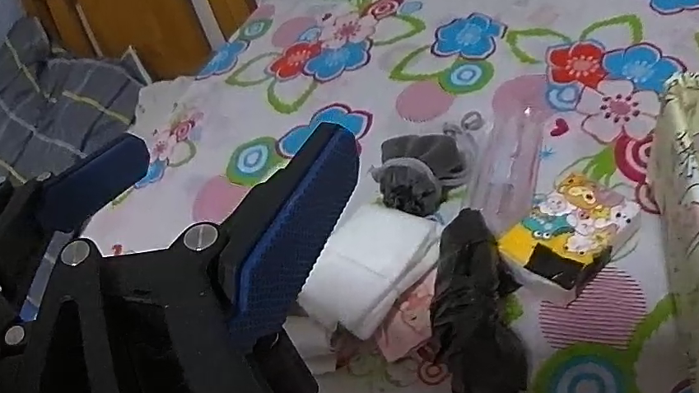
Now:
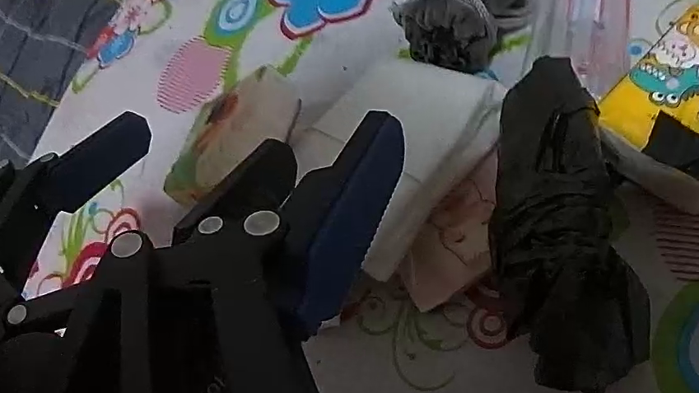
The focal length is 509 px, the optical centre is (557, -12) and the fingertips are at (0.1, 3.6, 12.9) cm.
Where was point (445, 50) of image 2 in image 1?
[406, 201]
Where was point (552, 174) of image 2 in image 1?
[462, 276]
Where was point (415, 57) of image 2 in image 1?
[386, 204]
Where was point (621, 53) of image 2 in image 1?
[522, 205]
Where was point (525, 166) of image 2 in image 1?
[449, 273]
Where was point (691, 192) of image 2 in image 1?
[557, 293]
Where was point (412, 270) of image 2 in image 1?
[383, 336]
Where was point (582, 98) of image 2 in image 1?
[485, 234]
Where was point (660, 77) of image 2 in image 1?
[540, 222]
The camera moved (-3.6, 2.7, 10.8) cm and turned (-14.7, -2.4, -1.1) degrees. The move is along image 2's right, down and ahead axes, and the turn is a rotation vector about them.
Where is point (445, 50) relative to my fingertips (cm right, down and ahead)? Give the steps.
Same point in image 1: (406, 201)
Lens distortion: too large to triangulate
Depth by eye ≈ 20.9 cm
Right of the camera = (x − centre x) × depth / focal length = (445 − 557) × 20.9 / 509 = -4.6 cm
Down from the camera = (y − centre y) × depth / focal length = (50 − (-12)) × 20.9 / 509 = 2.5 cm
From the fingertips = (right, down, depth) − fingertips = (-4.6, 2.5, 20.9) − (0.1, 3.6, 12.9) = (-4.7, -1.1, 8.0) cm
Between the fingers? no
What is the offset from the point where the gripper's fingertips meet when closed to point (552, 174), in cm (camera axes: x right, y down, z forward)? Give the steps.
Same point in image 1: (462, 276)
Lens distortion: too large to triangulate
Depth by eye ≈ 13.6 cm
Right of the camera ≈ -0.2 cm
Down from the camera ≈ 5.2 cm
From the fingertips = (right, down, depth) − fingertips = (-0.2, 5.2, 13.6) − (0.1, 3.6, 12.9) = (-0.3, 1.6, 0.7) cm
Between the fingers? maybe
